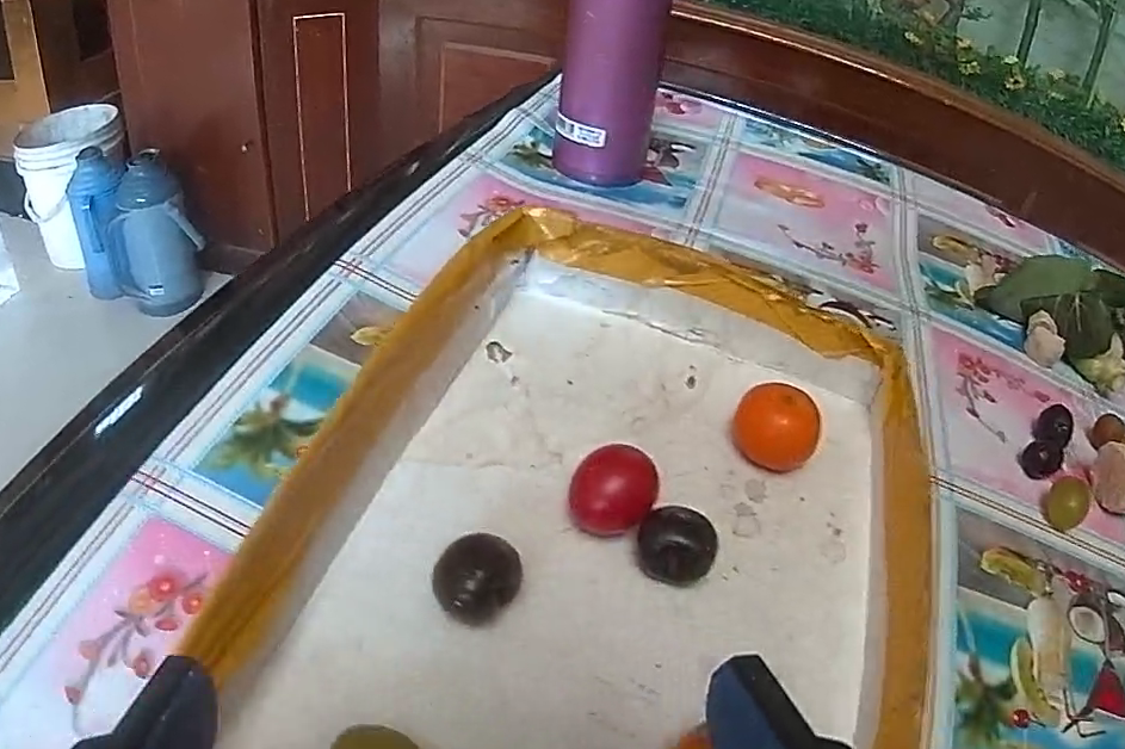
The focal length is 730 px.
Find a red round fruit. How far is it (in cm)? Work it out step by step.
Position in the image: (612, 487)
Opposite edges: (613, 444), (613, 536)
Apparent size = 536 - 444 = 92 px
Physical size ~ 3.0 cm
Distance from the camera = focal length * physical size / apparent size = 730 * 3.0 / 92 = 23.8 cm
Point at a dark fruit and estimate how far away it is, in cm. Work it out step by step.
Position in the image: (480, 573)
Opposite edges: (444, 609), (509, 543)
Apparent size = sqrt((509 - 444)**2 + (609 - 543)**2) = 93 px
Physical size ~ 2.8 cm
Distance from the camera = focal length * physical size / apparent size = 730 * 2.8 / 93 = 22.0 cm
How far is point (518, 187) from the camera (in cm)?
42.7
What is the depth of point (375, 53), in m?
1.286
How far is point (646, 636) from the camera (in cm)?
22.3
